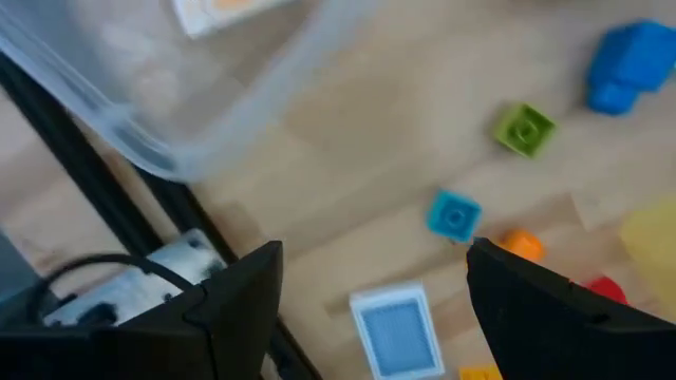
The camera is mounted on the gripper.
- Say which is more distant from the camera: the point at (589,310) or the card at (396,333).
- The card at (396,333) is further.
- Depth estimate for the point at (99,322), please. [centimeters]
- Around 32.1 cm.
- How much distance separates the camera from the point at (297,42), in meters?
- Around 0.268 m.
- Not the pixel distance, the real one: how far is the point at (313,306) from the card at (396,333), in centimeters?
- Estimated: 8.1 cm.
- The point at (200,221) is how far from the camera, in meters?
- The camera is 0.299 m from the point at (200,221).
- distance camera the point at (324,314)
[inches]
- The point at (324,314) sits about 13.0 in away.
